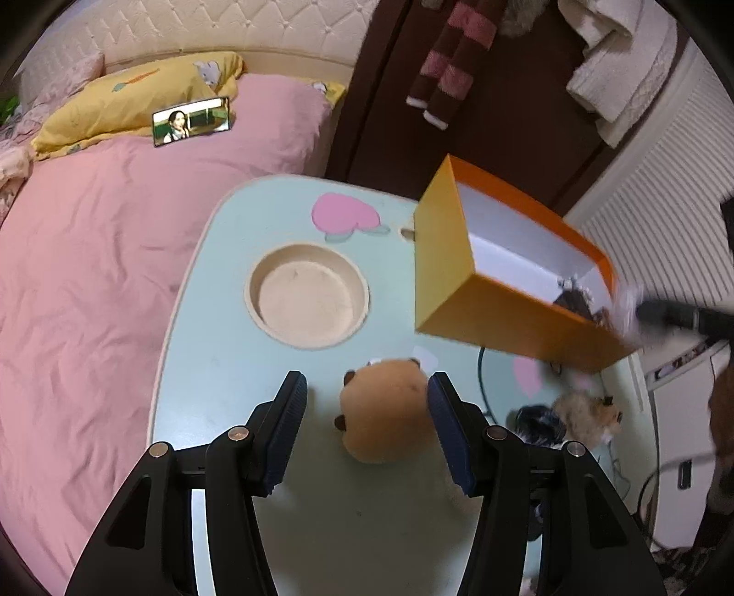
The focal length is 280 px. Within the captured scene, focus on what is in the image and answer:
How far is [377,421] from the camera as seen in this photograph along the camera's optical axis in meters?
0.115

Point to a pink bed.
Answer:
(115, 257)

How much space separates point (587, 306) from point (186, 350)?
1.217ft

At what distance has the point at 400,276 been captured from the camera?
0.686 ft

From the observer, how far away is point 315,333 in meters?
0.159

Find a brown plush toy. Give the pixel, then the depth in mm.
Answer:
(383,411), 116 mm

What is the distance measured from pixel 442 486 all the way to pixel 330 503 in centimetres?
7.2

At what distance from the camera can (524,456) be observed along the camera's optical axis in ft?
0.199

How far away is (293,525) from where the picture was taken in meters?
0.106

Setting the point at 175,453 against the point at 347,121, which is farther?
the point at 347,121

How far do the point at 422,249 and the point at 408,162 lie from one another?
641 mm

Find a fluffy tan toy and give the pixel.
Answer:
(583, 413)

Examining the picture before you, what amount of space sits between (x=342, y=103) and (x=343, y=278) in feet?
2.148

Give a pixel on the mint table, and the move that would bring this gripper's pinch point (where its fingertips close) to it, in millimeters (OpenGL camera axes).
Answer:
[220,330], offset (-73, 23, -1)

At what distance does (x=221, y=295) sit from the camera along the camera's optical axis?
139mm

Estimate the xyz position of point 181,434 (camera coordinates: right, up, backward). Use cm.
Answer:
(-8.5, -5.8, -10.1)

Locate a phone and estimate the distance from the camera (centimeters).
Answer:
(191, 120), 29.9 centimeters

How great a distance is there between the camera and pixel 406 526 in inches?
5.01

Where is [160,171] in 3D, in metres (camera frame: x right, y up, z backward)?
(-0.244, 0.163, -0.244)

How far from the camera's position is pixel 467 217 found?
0.247 metres

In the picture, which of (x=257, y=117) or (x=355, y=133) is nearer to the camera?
(x=257, y=117)

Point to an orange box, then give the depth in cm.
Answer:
(514, 321), 16.7 cm

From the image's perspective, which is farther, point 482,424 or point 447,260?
point 447,260
